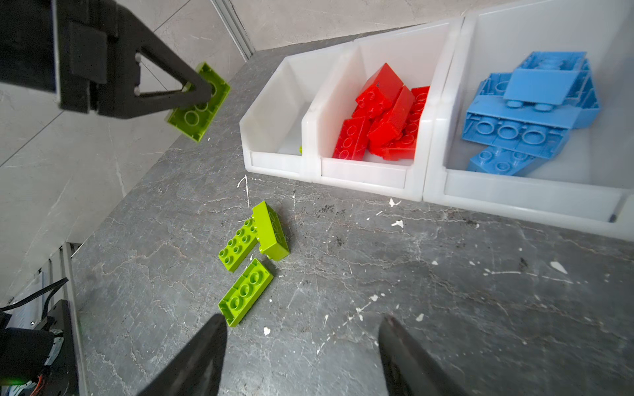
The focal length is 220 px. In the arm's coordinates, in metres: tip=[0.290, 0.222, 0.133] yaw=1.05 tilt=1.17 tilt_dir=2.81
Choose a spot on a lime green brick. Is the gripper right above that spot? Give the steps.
Lime green brick: pixel (241, 244)
Where the gripper would land: (360, 352)
Gap right in the image: about -0.135 m
Gap up in the image: about 0.117 m
Image right, in the arm's axes = (cos(yaw), sin(yaw)) = (cos(1.05), sin(1.05)) = (0.498, 0.867)
Image up, in the arm's axes = (-sin(yaw), cos(yaw)) = (-0.867, 0.498)
Move = gap right * image right + gap up * image up = -0.135 * (0.498, 0.867) + 0.117 * (-0.867, 0.498) = (-0.169, -0.059) m
Goal = tip + move = (0.290, 0.222) + (-0.169, -0.059) = (0.121, 0.163) m
Length of the move = sqrt((-0.169)^2 + (-0.059)^2) = 0.179 m
Lined up (within 0.02 m)? 0.179 >= 0.02, so no
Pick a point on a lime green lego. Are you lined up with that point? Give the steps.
Lime green lego: pixel (245, 292)
Where the gripper would land: (360, 352)
Gap right in the image: about -0.119 m
Gap up in the image: about 0.059 m
Image right, in the arm's axes = (cos(yaw), sin(yaw)) = (cos(1.05), sin(1.05)) = (0.498, 0.867)
Image up, in the arm's axes = (-sin(yaw), cos(yaw)) = (-0.867, 0.498)
Move = gap right * image right + gap up * image up = -0.119 * (0.498, 0.867) + 0.059 * (-0.867, 0.498) = (-0.110, -0.074) m
Goal = tip + move = (0.290, 0.222) + (-0.110, -0.074) = (0.180, 0.148) m
Length of the move = sqrt((-0.110)^2 + (-0.074)^2) = 0.133 m
Lined up (within 0.02 m)? 0.133 >= 0.02, so no
